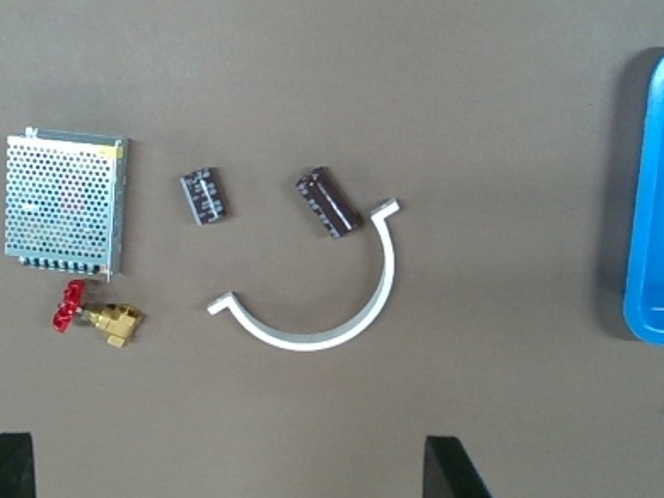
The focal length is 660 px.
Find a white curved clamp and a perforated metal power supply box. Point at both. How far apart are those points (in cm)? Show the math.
White curved clamp: pixel (320, 341), depth ≈ 61.5 cm
Perforated metal power supply box: pixel (65, 176), depth ≈ 58.6 cm
Gap in the image plane ≈ 27.4 cm
Depth gap = 61.5 − 58.6 = 2.9 cm
Distance = √(gap in the image plane² + depth gap²) = √(27.4² + 2.9²) = 27.6 cm
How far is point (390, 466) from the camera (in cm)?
65.2
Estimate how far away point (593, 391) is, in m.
0.627
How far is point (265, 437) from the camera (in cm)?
65.5
